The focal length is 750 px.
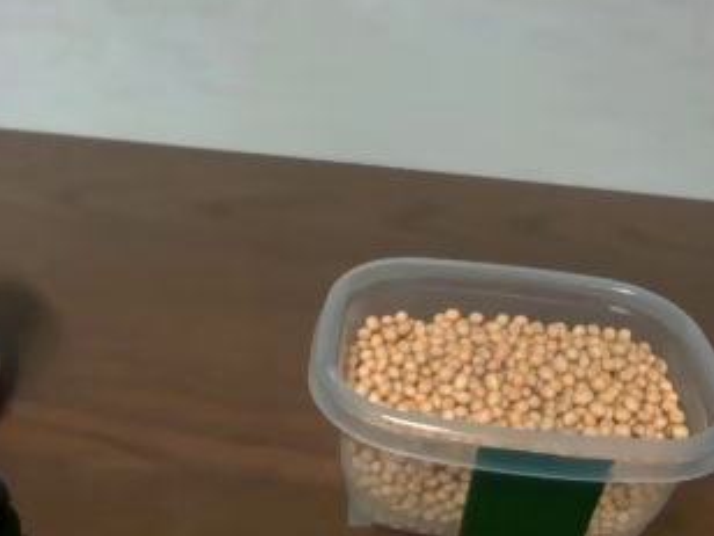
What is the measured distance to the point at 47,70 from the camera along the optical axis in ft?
1.965

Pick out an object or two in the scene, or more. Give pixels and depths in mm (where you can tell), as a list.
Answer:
- green label (536,506): 269 mm
- clear tub (694,439)

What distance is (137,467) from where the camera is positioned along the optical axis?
324mm

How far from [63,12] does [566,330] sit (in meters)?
0.453

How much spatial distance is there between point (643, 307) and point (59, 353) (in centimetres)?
28.6

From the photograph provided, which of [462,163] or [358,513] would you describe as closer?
[358,513]

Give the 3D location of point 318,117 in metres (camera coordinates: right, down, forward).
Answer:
(-0.030, -0.121, 0.610)

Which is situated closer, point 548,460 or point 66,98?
point 548,460

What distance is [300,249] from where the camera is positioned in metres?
0.494

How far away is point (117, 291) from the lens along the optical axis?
441 millimetres

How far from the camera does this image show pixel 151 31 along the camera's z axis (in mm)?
580

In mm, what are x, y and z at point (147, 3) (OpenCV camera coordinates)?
(-156, -197, 570)

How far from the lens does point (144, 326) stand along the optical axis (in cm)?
41.3

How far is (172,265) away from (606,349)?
26.8 cm

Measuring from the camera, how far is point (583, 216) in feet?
1.895

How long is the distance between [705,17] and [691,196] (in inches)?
5.84

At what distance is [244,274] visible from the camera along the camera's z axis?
464mm

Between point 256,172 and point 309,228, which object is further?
point 256,172
